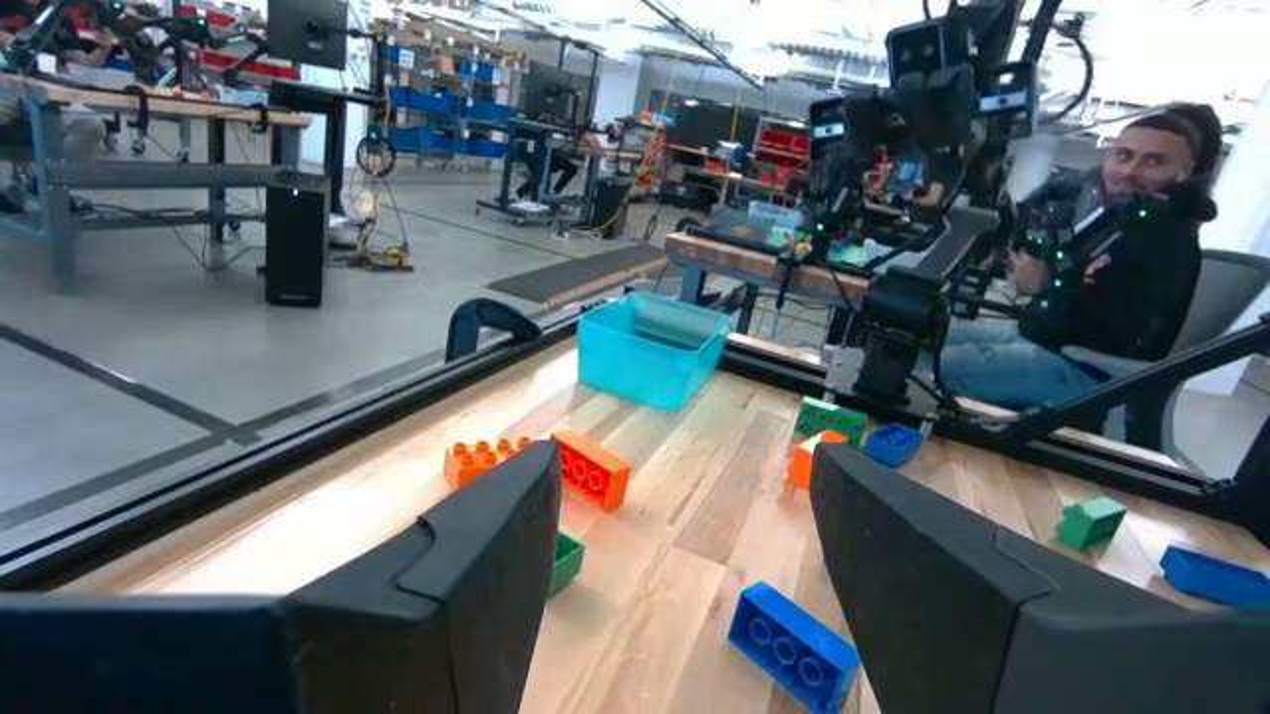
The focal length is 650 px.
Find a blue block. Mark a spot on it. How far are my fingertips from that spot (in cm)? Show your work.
Where the fingertips would meet: pixel (699, 475), depth ≈ 11.0 cm
Blue block: pixel (782, 637), depth ≈ 32.4 cm
Ahead = object depth - fingertip depth = 32.4 - 11.0 = 21.4 cm
Right of the fingertips ≈ 6.2 cm
Down from the fingertips ≈ 12.0 cm
Straight-line distance = √(ahead² + right² + down²) = √(21.4² + 6.2² + 12.0²) = 25.3 cm
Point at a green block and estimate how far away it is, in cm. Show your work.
Pixel: (1092, 518)
Edges: (1056, 534), (1124, 514)
Span in the image = √((1124 - 1056)² + (534 - 514)²) = 71 px
True span ≈ 6.1 cm
Distance from the camera = focal length · true span / span in the image = 650 · 6.1 / 71 = 55.8 cm
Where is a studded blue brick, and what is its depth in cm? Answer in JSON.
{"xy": [893, 445], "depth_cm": 61.0}
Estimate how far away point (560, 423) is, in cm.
55.8
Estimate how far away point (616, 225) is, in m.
5.495
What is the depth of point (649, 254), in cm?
558.6
